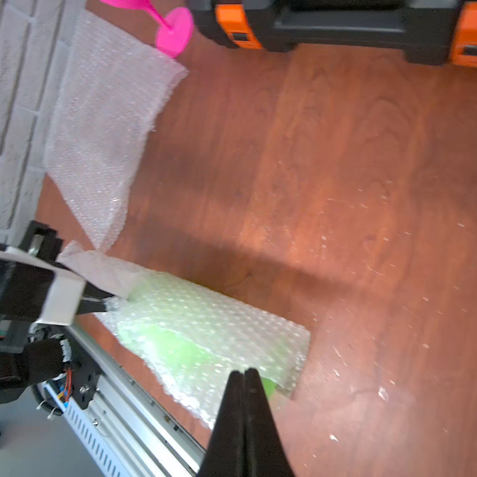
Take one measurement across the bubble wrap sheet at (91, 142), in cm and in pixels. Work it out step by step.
Physical size ≈ 29.6 cm
Opposite edges: (67, 203), (135, 38)
Apparent size = sqrt((135 - 67)^2 + (203 - 38)^2) = 178 px
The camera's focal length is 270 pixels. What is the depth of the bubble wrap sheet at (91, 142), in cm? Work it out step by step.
Depth = focal length * physical size / apparent size = 270 * 29.6 / 178 = 44.9 cm
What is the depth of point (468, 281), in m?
0.212
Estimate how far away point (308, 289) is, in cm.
27.4
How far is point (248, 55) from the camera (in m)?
0.331
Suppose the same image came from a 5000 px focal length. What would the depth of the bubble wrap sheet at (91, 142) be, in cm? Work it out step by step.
Depth = focal length * physical size / apparent size = 5000 * 29.6 / 178 = 831.5 cm
